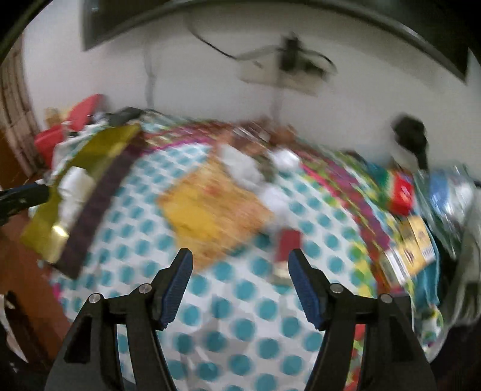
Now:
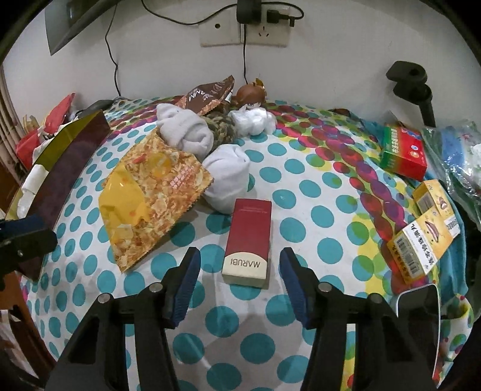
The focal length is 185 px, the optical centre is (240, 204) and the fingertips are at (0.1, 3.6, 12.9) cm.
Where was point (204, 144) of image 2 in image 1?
[255, 183]
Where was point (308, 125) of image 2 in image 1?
[324, 166]
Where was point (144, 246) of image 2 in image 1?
[211, 258]
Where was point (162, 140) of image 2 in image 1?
[226, 177]
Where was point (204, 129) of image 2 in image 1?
[255, 171]
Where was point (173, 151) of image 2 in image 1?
[237, 188]
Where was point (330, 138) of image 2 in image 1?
[340, 179]
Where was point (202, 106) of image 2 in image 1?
[247, 145]
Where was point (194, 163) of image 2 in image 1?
[255, 201]
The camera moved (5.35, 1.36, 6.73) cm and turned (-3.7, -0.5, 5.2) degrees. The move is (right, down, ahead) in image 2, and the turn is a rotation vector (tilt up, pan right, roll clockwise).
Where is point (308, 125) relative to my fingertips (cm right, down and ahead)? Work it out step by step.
In image 1: (324, 166)
Lens distortion: too large to triangulate
Depth ~ 26.0 cm
Right of the camera ~ 10.8 cm
Down from the camera ~ -12.4 cm
Offset = (right, down, depth) - fingertips = (10.8, -12.4, 26.0) - (0.1, 3.6, 12.9) = (10.7, -16.0, 13.1) cm
Would the fingertips close on that exact spot? no
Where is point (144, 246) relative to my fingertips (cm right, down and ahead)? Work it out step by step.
In image 1: (211, 258)
Lens distortion: too large to triangulate
Depth ~ 13.9 cm
Right of the camera ~ -8.1 cm
Down from the camera ~ 3.5 cm
Offset = (right, down, depth) - fingertips = (-8.1, 3.5, 13.9) - (0.1, 3.6, 12.9) = (-8.2, -0.1, 1.0) cm
Would the fingertips close on that exact spot? no
